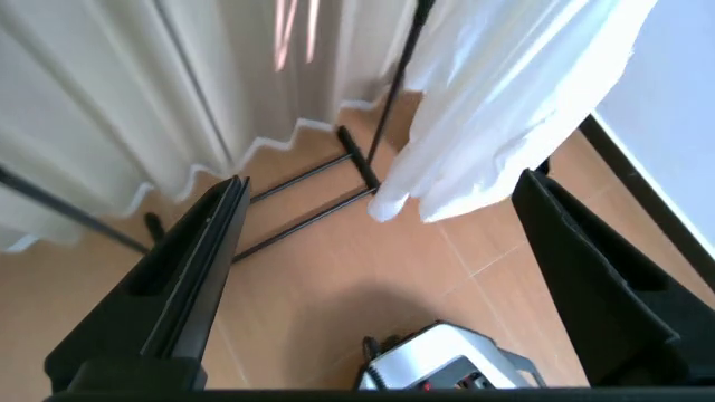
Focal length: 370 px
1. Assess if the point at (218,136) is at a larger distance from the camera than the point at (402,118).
No
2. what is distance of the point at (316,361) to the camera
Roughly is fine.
117 cm
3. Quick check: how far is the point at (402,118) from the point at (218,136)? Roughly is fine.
76 cm
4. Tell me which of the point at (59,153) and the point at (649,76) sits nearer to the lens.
The point at (59,153)
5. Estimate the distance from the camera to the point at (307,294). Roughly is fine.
124 cm
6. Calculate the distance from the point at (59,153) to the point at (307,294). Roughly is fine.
79 cm
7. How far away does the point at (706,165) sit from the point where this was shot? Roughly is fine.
127 cm
